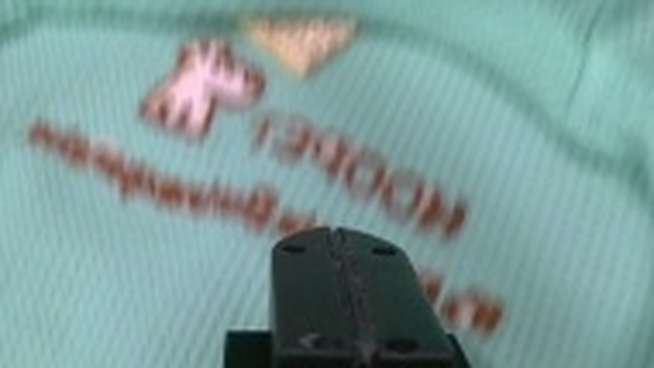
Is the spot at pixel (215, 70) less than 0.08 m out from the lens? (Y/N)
N
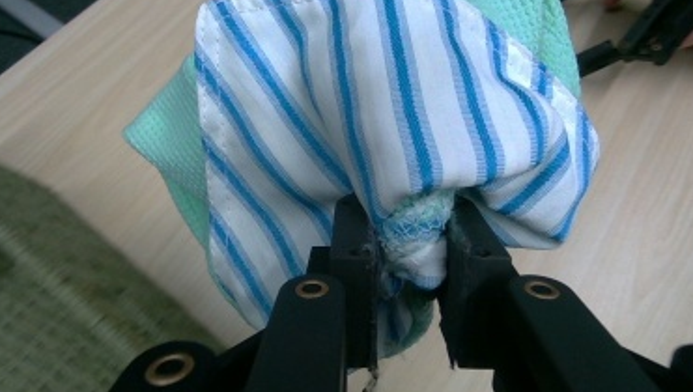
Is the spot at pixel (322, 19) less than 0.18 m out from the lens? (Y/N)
Y
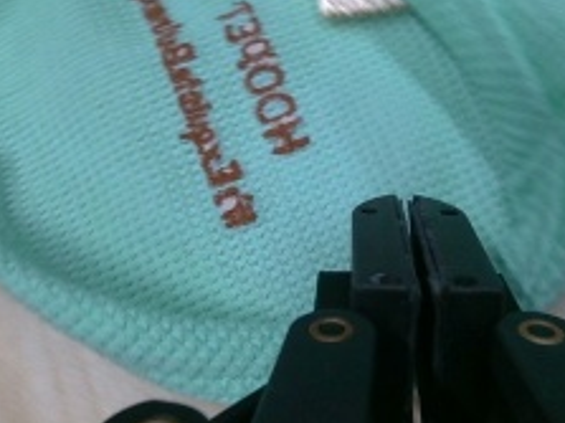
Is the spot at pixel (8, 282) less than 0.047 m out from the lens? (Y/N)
N
